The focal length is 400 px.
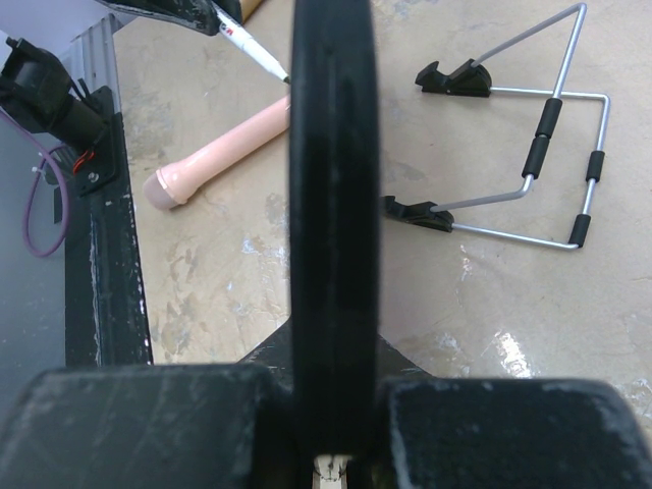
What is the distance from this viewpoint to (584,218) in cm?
31.7

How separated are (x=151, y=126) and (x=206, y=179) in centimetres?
17.9

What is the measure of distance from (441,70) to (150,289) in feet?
1.338

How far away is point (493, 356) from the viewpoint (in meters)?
0.313

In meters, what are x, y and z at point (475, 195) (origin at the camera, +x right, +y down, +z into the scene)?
(0.129, -0.051, 0.366)

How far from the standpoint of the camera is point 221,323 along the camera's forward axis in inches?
16.18

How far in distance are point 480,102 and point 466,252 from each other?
16.1 cm

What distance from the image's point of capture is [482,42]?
1.392 feet

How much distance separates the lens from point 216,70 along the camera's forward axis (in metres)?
0.567

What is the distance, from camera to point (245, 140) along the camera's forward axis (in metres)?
0.455

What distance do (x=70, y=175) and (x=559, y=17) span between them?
0.655m

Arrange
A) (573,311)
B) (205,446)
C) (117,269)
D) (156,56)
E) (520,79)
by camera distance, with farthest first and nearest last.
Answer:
1. (156,56)
2. (117,269)
3. (520,79)
4. (573,311)
5. (205,446)

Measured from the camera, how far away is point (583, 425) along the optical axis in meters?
0.037

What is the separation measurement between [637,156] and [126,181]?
22.73 inches

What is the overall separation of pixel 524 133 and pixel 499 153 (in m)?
0.029

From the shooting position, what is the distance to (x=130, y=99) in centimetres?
61.8

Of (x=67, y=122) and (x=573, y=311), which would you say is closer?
(x=573, y=311)

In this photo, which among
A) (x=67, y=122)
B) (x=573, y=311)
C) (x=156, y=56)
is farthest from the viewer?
(x=156, y=56)

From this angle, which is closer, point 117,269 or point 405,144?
point 405,144

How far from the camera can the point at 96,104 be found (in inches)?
24.29

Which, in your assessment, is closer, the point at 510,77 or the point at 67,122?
the point at 510,77

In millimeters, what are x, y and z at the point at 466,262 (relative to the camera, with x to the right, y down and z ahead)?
(114, 10, 347)

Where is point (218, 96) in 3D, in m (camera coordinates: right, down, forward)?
(-0.158, -0.211, 0.544)
